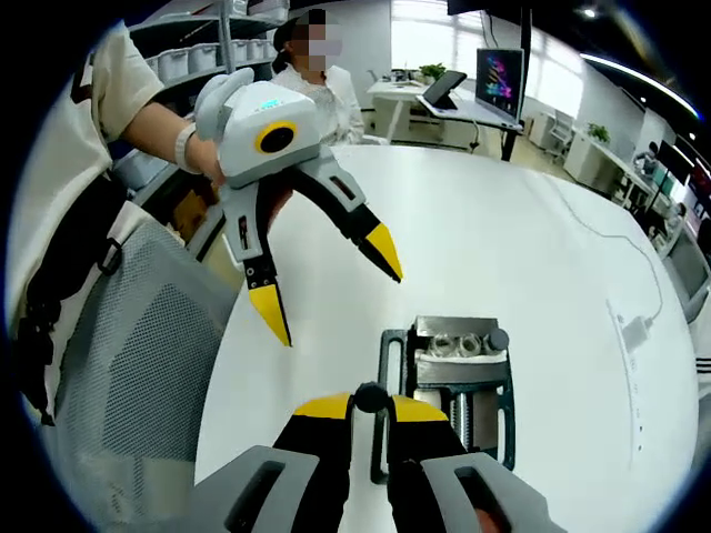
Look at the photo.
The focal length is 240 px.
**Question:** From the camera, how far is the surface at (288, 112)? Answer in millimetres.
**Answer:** 106 millimetres

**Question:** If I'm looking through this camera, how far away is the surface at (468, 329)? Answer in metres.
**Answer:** 0.188 metres

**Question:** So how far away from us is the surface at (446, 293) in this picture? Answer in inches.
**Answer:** 10.3 inches

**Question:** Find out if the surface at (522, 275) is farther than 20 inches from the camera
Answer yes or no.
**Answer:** no

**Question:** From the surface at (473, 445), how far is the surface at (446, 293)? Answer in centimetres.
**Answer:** 16.9 centimetres

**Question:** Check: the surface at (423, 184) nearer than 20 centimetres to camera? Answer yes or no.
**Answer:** no

